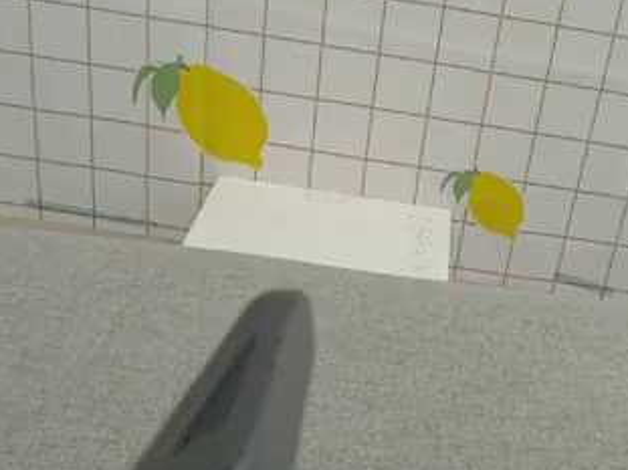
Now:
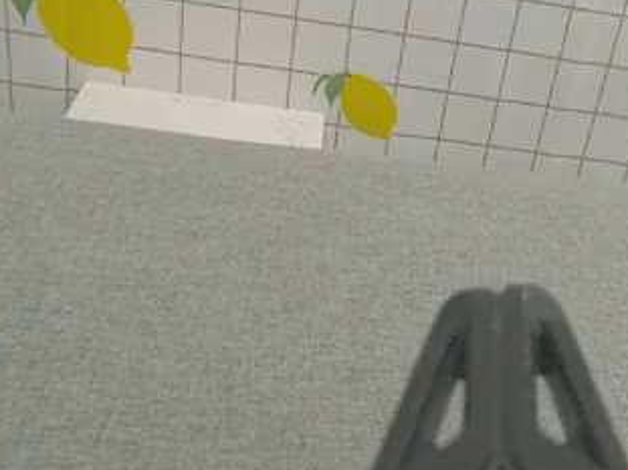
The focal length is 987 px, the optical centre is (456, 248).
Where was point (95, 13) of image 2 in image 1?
[232, 110]
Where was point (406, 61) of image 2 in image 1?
[537, 159]
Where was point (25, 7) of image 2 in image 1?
[165, 104]
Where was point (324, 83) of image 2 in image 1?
[452, 180]
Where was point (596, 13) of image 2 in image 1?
out of view
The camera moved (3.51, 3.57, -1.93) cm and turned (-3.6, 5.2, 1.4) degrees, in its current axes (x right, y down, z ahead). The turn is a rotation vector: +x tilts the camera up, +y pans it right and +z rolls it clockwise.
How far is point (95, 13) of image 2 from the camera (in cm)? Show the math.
Match in image 1: (232, 110)
Lens distortion: small
Corrected for the turn = (232, 110) rotated by (3.6, -5.2, -1.4) degrees = (128, 49)
Disparity in y = 49 − 13 = 36 px
Pixels from centre = 49 − 248 = -199 px
Depth = (focal length × move down − pixels from centre × move ahead) ÷ disparity = (987 × 3.57 − (-199) × (-1.93)) ÷ 36 = (3523.59 − 384.07) ÷ 36 = 3139.52 ÷ 36 = 87.2 cm
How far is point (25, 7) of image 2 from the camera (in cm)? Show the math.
Match in image 1: (165, 104)
Lens distortion: small
Corrected for the turn = (165, 104) rotated by (3.6, -5.2, -1.4) degrees = (56, 43)
Disparity in y = 43 − 7 = 36 px
Pixels from centre = 43 − 248 = -205 px
Depth = (focal length × move down − pixels from centre × move ahead) ÷ disparity = (987 × 3.57 − (-205) × (-1.93)) ÷ 36 = (3523.59 − 395.65) ÷ 36 = 3127.94 ÷ 36 = 86.9 cm
